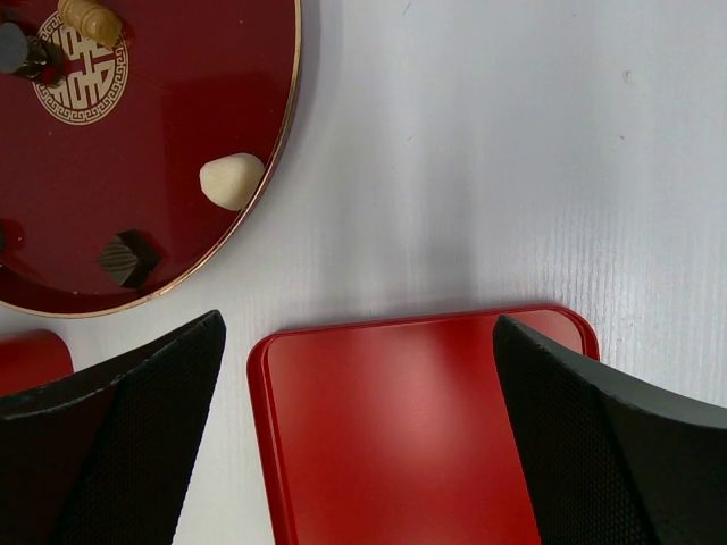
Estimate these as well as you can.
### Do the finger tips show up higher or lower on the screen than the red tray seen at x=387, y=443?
higher

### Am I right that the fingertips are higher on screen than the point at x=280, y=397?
yes

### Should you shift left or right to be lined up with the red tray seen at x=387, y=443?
right

